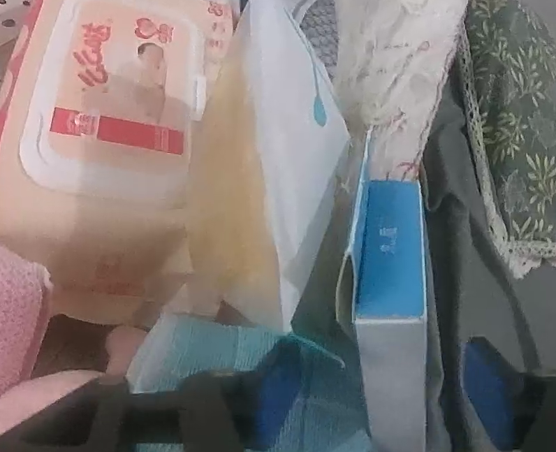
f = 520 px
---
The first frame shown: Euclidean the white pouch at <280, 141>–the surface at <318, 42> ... 18 cm.
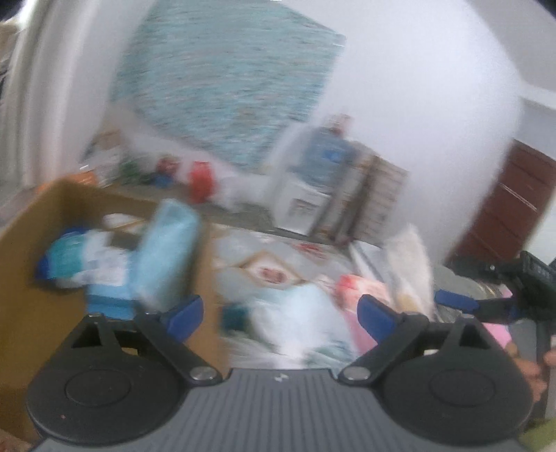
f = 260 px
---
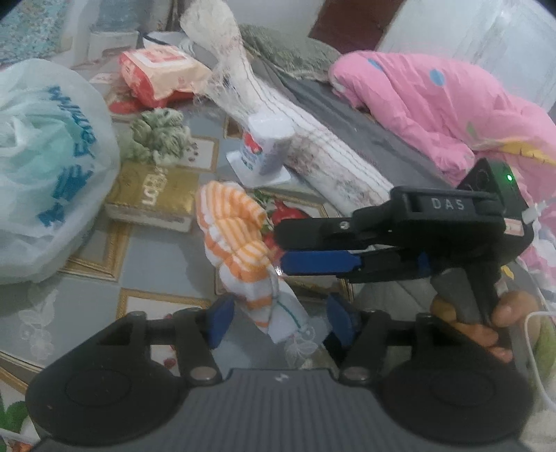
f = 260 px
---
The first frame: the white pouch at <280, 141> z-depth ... 14 cm.
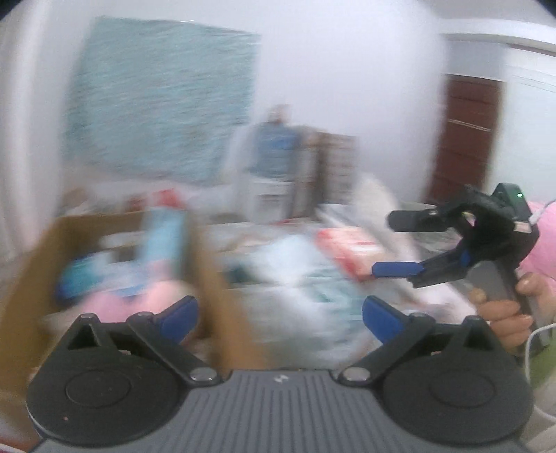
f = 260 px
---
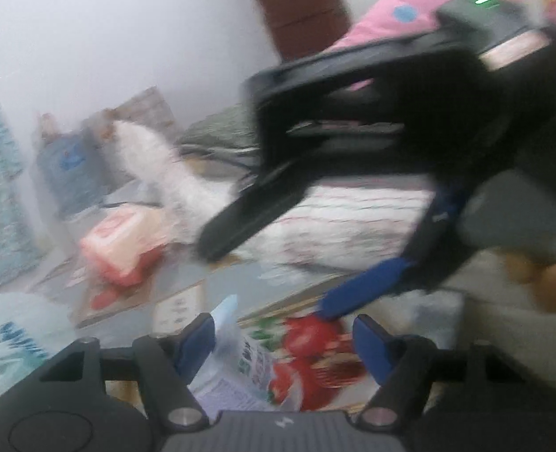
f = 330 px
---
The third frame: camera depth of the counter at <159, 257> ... 18 cm.
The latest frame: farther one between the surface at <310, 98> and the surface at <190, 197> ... The surface at <190, 197>.
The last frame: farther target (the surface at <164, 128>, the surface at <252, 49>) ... The surface at <252, 49>.
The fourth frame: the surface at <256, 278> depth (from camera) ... 37 cm.
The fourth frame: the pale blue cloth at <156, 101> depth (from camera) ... 143 cm.
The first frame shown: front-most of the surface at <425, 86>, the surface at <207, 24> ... The surface at <425, 86>.
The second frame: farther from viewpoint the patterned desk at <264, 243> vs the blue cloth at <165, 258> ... The patterned desk.
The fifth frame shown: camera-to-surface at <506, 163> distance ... 10 cm.
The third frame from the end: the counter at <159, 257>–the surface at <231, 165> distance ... 14 cm.
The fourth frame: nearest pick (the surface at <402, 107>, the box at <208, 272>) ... The box at <208, 272>.
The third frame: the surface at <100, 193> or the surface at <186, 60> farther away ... The surface at <186, 60>.
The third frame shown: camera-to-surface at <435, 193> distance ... 11 cm.
